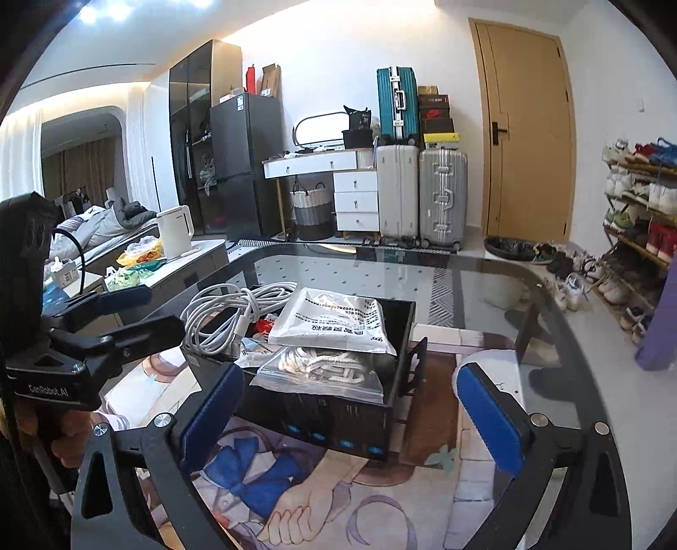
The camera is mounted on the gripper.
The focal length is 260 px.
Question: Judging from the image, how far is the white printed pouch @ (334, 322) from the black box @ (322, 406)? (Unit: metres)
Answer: ~0.061 m

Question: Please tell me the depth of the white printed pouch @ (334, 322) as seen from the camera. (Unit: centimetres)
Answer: ~18.3 cm

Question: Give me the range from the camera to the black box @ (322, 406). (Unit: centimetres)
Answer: ~14.7 cm

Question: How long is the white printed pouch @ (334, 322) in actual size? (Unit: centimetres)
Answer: ~7.4 cm

